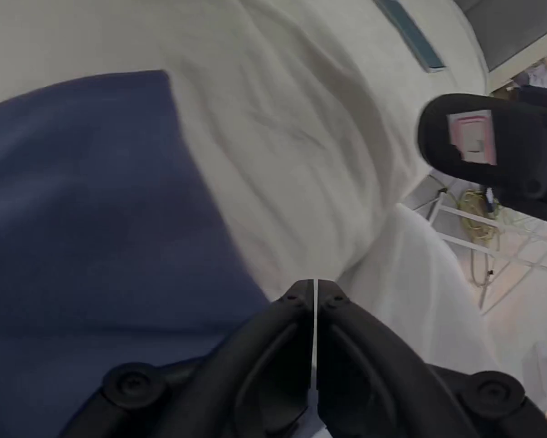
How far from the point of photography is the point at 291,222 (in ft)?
0.494

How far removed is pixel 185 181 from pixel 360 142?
0.129 meters

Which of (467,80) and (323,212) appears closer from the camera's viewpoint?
(323,212)

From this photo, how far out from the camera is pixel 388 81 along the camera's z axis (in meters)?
0.220

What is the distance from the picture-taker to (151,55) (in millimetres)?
129

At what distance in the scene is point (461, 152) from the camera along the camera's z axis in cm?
8.1

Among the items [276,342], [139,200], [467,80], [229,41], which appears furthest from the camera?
[467,80]

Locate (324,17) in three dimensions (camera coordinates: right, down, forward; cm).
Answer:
(4.5, -20.4, 20.2)

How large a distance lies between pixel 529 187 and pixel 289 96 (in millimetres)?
151

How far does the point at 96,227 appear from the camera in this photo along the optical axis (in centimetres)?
11.8

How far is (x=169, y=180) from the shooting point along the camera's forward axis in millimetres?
124

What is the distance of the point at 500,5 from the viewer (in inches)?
10.95

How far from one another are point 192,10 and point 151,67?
63 mm

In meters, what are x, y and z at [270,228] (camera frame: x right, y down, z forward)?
(-0.002, 0.005, 0.145)

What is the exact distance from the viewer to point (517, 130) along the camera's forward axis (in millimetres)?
59

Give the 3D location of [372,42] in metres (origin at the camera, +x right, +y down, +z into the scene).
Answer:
(0.106, -0.199, 0.227)

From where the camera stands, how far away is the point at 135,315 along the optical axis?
0.120m

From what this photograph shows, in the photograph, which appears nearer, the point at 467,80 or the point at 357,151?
the point at 357,151

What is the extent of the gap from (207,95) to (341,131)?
0.097 metres

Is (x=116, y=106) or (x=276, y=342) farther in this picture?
(x=116, y=106)

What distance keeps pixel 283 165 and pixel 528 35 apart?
69.3 cm

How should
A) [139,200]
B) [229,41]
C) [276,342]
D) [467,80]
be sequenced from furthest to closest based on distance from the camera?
[467,80]
[229,41]
[139,200]
[276,342]

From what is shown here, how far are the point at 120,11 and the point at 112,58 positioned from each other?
4.7cm
